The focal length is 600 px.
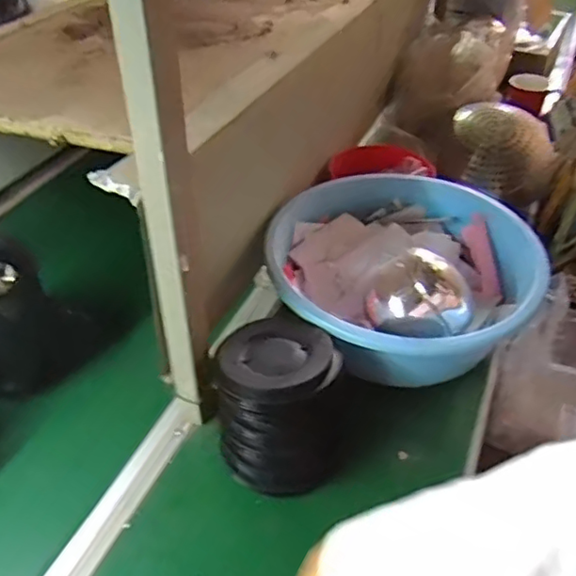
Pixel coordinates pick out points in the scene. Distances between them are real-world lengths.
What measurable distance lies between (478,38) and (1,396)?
1156 mm

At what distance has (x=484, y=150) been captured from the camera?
1.135m

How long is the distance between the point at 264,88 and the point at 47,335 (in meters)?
0.420

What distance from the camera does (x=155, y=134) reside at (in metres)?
0.500

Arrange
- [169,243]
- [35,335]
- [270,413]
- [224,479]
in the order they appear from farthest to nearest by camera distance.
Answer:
[35,335]
[224,479]
[270,413]
[169,243]

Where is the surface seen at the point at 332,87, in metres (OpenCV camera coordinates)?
(0.085, -0.383, 1.148)

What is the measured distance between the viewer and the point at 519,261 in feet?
2.752

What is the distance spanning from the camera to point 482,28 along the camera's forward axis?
137.2cm

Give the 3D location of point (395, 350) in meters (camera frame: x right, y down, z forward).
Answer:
(0.123, 0.071, 0.686)

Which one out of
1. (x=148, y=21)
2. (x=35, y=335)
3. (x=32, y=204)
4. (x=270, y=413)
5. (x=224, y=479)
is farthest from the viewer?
(x=32, y=204)

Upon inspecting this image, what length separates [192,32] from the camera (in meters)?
0.908

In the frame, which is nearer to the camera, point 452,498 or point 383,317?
point 452,498

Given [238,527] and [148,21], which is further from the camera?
[238,527]

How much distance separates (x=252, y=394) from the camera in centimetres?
63.1

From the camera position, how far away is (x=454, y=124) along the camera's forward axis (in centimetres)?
120.1

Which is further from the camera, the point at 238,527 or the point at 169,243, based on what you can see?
the point at 238,527

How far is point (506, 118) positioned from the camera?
1.169 metres

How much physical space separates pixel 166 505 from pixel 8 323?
0.310m

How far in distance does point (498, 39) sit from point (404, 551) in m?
1.394

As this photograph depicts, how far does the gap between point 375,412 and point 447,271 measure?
20.1cm

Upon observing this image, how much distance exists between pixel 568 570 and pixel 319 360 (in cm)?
45.5

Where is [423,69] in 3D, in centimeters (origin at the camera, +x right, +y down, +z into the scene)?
(28.7, -46.5, 127.8)

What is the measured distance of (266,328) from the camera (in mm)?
707
